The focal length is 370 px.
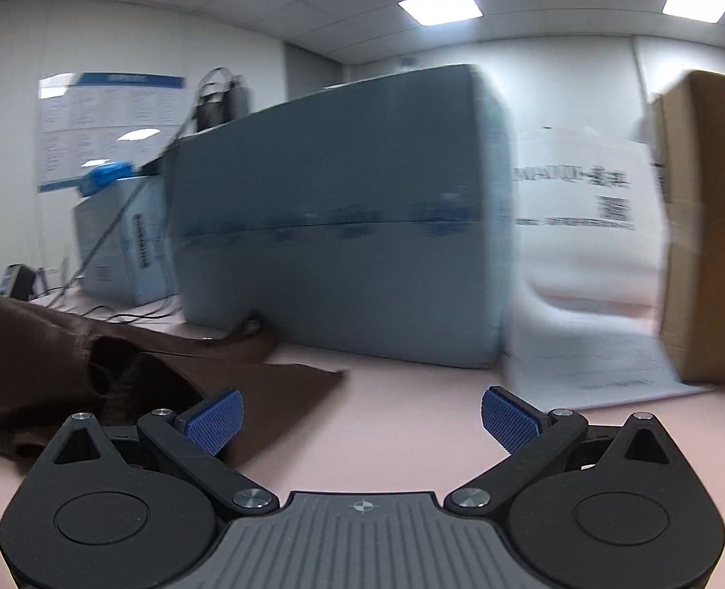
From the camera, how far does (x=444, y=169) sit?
291 mm

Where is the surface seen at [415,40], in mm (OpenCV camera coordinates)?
(597, -2875, 3439)

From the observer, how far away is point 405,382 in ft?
1.049

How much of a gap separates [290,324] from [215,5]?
3.217m

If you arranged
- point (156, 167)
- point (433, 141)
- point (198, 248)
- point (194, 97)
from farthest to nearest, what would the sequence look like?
point (194, 97)
point (156, 167)
point (198, 248)
point (433, 141)

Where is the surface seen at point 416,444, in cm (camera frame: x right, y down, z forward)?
(3.7, 10.2, 23.6)

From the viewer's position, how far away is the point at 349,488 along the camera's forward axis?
20.0 cm

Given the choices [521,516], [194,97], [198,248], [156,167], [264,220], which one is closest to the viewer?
[521,516]

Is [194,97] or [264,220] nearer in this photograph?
[264,220]

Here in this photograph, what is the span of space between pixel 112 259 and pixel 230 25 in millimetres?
3104

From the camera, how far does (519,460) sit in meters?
0.066

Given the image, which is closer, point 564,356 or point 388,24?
point 564,356

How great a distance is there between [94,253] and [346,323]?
788 millimetres

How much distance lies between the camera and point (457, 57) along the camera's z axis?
11.592 ft

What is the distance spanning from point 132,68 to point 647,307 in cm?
307.1

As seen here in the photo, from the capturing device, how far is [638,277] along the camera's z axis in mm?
397

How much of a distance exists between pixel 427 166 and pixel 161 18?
314.4 cm

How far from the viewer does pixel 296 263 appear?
1.279 ft

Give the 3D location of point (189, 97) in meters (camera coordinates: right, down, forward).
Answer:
(-1.379, -1.583, 2.430)

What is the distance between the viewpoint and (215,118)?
21.24 inches

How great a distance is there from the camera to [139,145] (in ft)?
7.078

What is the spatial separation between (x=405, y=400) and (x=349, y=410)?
4.6 cm

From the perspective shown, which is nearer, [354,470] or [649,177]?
[354,470]
